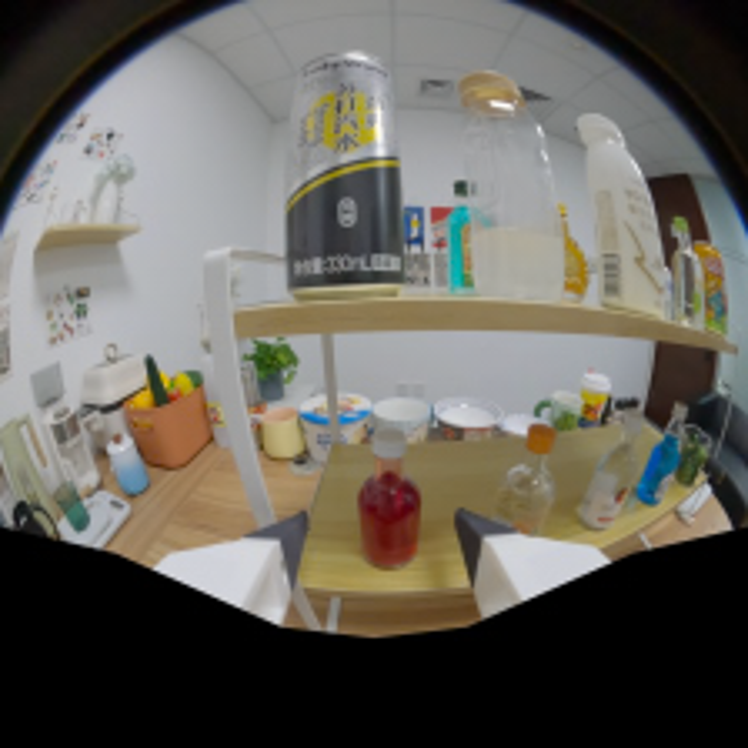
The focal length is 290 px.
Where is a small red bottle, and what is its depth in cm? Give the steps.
Position in the image: (389, 499)
Opposite edges: (358, 499), (419, 499)
Size in pixels = 419 - 358 = 61 px
True size ~ 3.4 cm
Distance from the camera = focal length * true size / size in pixels = 290 * 3.4 / 61 = 16.2 cm
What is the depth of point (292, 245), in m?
0.11
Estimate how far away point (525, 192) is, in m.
0.10
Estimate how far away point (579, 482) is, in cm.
22.1
